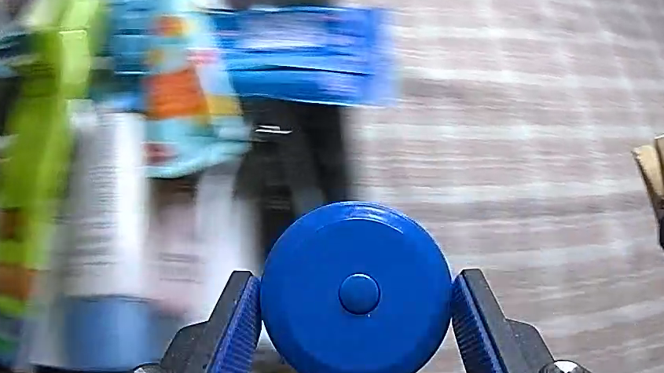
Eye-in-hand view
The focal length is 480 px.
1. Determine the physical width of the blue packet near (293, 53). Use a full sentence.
The blue packet near (293, 53) measures 8.0 centimetres across.
